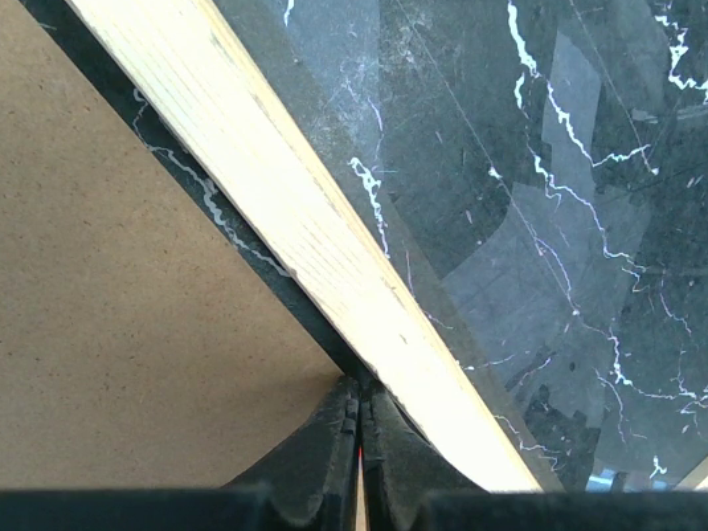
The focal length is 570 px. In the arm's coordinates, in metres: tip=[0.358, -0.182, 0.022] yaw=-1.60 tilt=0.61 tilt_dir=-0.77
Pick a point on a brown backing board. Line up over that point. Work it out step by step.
Brown backing board: pixel (62, 347)
Spot straight below the gripper: (357, 387)
Gap right in the image ~ -0.064 m
Gap up in the image ~ 0.027 m
Image right, in the arm's axes = (cos(yaw), sin(yaw)) = (cos(-1.60), sin(-1.60)) = (-0.029, -1.000)
Image up, in the arm's axes = (-sin(yaw), cos(yaw)) = (1.000, -0.029)
Move = gap right * image right + gap up * image up = -0.064 * (-0.029, -1.000) + 0.027 * (1.000, -0.029) = (0.029, 0.063) m
Goal = tip + move = (0.358, -0.182) + (0.029, 0.063) = (0.387, -0.119) m
Distance to move = sqrt(0.029**2 + 0.063**2) = 0.069 m
Lined up before the move (within 0.02 m)? 0.069 >= 0.02, so no
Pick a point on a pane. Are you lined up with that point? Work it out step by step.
Pane: pixel (631, 167)
Spot straight below the gripper: (357, 387)
Gap right in the image ~ 0.089 m
Gap up in the image ~ 0.050 m
Image right, in the arm's axes = (cos(yaw), sin(yaw)) = (cos(-1.60), sin(-1.60)) = (-0.029, -1.000)
Image up, in the arm's axes = (-sin(yaw), cos(yaw)) = (1.000, -0.029)
Move = gap right * image right + gap up * image up = 0.089 * (-0.029, -1.000) + 0.050 * (1.000, -0.029) = (0.047, -0.090) m
Goal = tip + move = (0.358, -0.182) + (0.047, -0.090) = (0.405, -0.272) m
Distance to move = sqrt(0.047**2 + (-0.090)**2) = 0.102 m
Lined up (within 0.02 m)? 0.102 >= 0.02, so no
